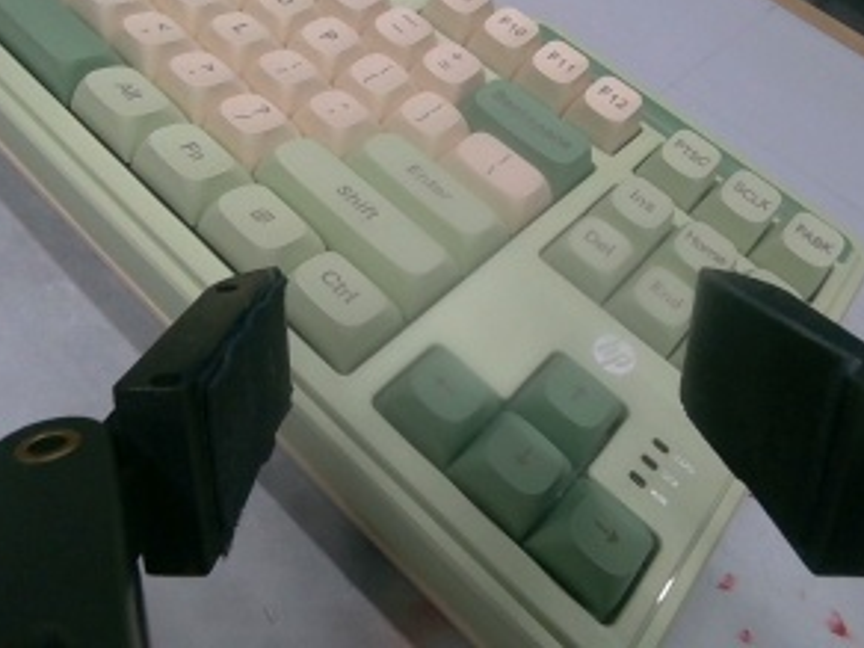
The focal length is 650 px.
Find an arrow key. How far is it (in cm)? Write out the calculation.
Pixel: (522, 463)
Edges: (477, 436), (548, 507)
Size in pixels = √((548 − 477)² + (507 − 436)²) = 100 px
Physical size ≈ 1.8 cm
Depth = focal length × physical size / size in pixels = 650 × 1.8 / 100 = 11.7 cm
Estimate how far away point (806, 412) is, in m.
0.074
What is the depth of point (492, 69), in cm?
19.1
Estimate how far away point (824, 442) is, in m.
0.071
